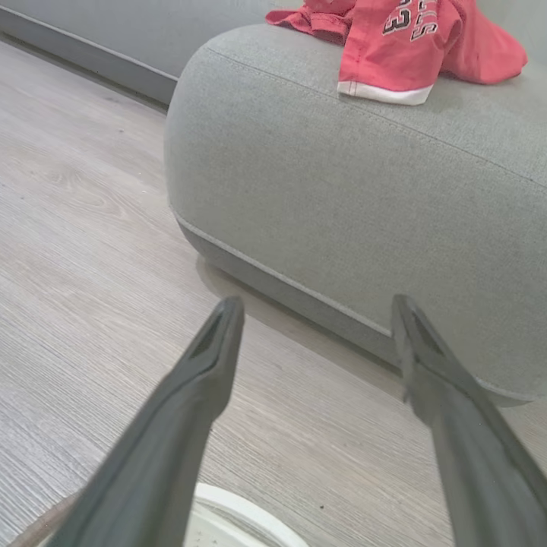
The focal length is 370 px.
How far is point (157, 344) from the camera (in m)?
0.510
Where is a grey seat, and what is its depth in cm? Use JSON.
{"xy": [422, 206], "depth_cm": 36.2}
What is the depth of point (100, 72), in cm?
102.1
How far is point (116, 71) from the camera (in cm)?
99.0
